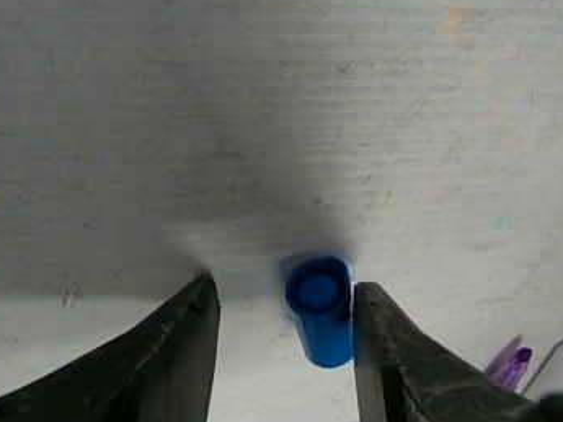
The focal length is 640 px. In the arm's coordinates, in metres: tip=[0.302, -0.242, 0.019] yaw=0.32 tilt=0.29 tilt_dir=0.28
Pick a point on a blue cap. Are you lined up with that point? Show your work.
Blue cap: at (320, 282)
Where the gripper would land: (282, 294)
Error right in the picture ≈ 0.008 m
Error up in the picture ≈ 0.003 m
Picture right, in the arm's axes = (cos(yaw), sin(yaw)) = (cos(0.32), sin(0.32)) = (0.949, 0.315)
Picture up, in the arm's axes = (-sin(yaw), cos(yaw)) = (-0.315, 0.949)
Move = error right × picture right + error up × picture up = 0.008 × (0.949, 0.315) + 0.003 × (-0.315, 0.949) = (0.007, 0.005) m
Goal = tip + move = (0.302, -0.242) + (0.007, 0.005) = (0.309, -0.237) m
Length of the move = √(0.007² + 0.005²) = 0.009 m
Lined up (within 0.02 m)? 0.009 < 0.02, so yes
